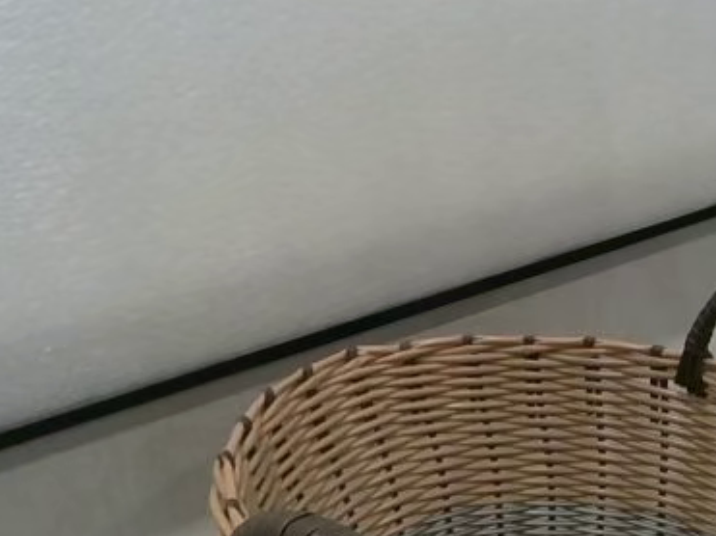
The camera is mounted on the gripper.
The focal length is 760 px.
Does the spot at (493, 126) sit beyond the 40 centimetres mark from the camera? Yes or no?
yes

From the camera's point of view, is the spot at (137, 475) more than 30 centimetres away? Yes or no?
yes

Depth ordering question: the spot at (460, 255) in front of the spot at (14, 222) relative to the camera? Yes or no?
no

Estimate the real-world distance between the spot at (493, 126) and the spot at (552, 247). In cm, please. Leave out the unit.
11.2

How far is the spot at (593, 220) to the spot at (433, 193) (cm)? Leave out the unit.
15.0

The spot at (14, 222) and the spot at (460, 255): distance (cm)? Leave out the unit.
29.4

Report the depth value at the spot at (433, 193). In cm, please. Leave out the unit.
55.1

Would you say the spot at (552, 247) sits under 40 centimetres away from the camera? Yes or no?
no

